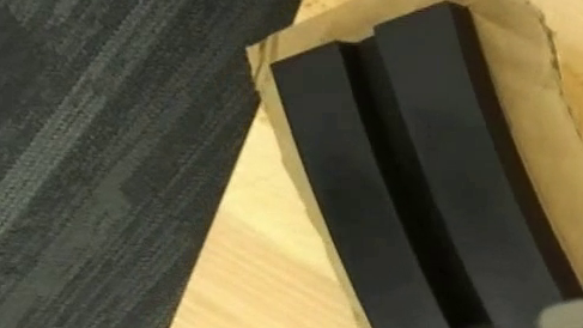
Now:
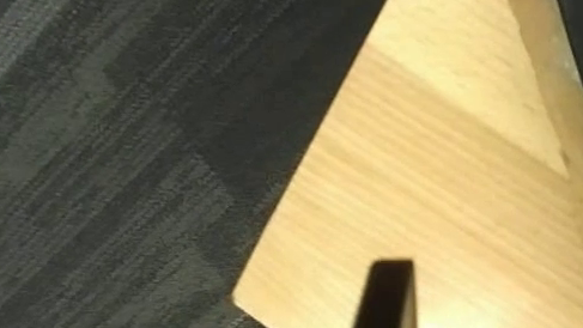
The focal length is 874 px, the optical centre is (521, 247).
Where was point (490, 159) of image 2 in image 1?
[328, 305]
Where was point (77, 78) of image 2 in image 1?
[95, 198]
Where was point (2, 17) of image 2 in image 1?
[29, 146]
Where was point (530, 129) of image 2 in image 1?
hidden
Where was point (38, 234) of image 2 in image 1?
out of view
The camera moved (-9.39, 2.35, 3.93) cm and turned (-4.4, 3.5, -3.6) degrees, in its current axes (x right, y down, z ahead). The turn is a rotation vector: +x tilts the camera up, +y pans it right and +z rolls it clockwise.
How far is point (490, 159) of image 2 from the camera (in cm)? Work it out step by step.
In image 1: (328, 305)
Lens distortion: small
With the camera's turn undone = (328, 305) rotated by (4.4, -3.5, 3.6) degrees = (270, 224)
Shift in x = 270 - 490 = -220 px
Pixels from centre = 270 - 521 = -251 px
Depth = (focal length × move right - pixels from centre × move ahead) / shift = (874 × (-9.39) - (-251) × 3.93) / (-220) = (-8206.86 - (-986.43)) / (-220) = -7220.43 / (-220) = 32.8 cm
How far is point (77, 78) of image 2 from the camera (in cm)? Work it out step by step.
In image 1: (95, 198)
Lens distortion: small
With the camera's turn undone = (95, 198) rotated by (4.4, -3.5, 3.6) degrees = (29, 98)
Shift in x = 29 - 77 = -48 px
Pixels from centre = 29 - 521 = -492 px
Depth = (focal length × move right - pixels from centre × move ahead) / shift = (874 × (-9.39) - (-492) × 3.93) / (-48) = (-8206.86 - (-1933.56)) / (-48) = -6273.3 / (-48) = 130.7 cm
